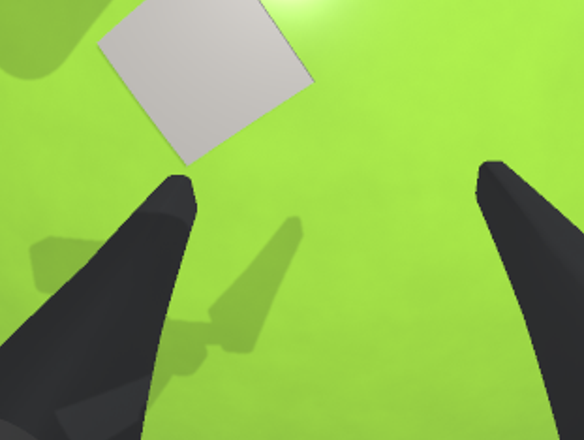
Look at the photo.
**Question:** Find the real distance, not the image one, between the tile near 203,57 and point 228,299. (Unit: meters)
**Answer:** 0.161

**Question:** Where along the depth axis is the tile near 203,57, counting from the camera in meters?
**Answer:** 0.218

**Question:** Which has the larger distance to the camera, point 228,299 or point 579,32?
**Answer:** point 228,299

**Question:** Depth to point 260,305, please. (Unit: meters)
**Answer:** 0.304

